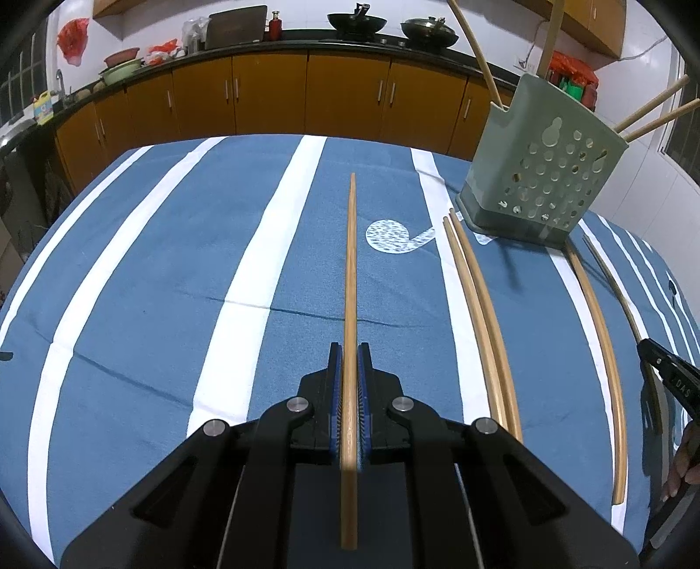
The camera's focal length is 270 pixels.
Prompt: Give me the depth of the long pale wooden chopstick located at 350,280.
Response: 15.9 cm.

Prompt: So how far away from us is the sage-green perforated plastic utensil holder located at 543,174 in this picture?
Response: 16.3 cm.

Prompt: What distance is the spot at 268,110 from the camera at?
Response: 111.9 cm.

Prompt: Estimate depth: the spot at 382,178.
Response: 24.9 cm.

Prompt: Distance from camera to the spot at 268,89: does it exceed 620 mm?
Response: Yes.

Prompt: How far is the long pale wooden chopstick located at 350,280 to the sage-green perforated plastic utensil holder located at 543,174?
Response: 17.8 cm.

